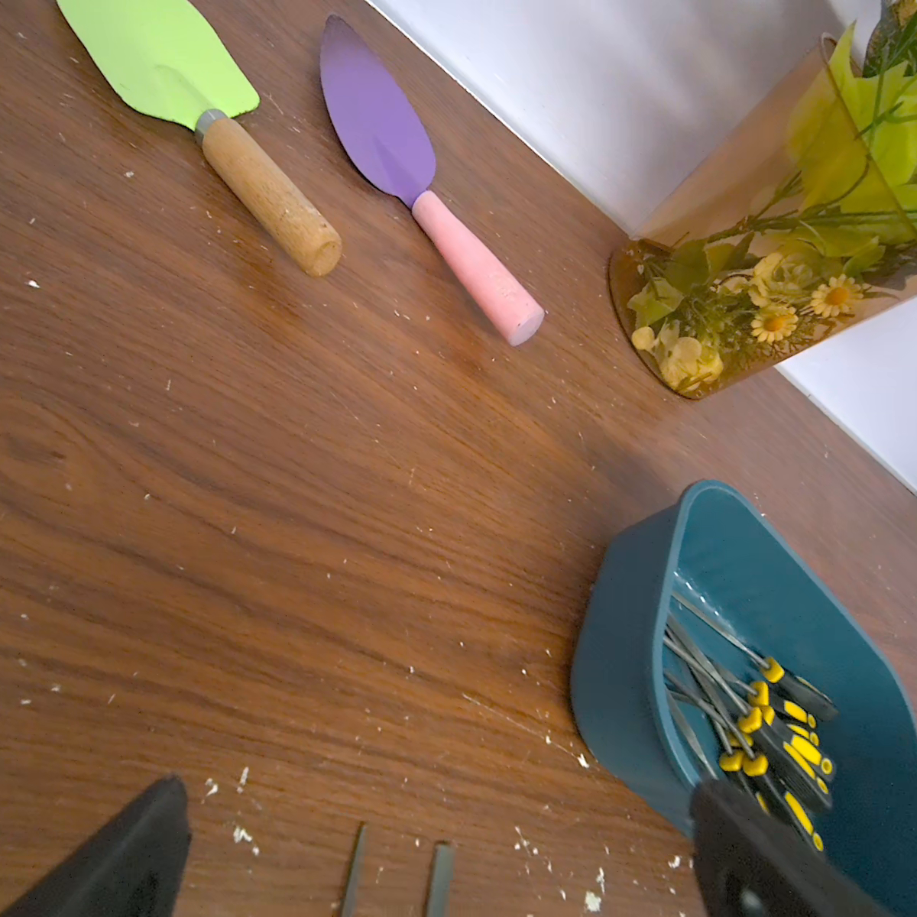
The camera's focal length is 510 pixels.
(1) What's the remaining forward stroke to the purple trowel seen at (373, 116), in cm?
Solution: 32.1cm
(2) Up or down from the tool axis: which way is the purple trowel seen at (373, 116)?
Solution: up
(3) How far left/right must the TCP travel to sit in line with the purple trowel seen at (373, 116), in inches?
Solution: left: 1.4in
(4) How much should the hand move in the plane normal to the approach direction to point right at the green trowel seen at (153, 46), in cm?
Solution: left: 13.6cm, then up: 15.9cm
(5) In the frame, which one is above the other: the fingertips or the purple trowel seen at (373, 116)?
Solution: the purple trowel seen at (373, 116)
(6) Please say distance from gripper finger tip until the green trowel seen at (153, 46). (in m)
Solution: 0.331m
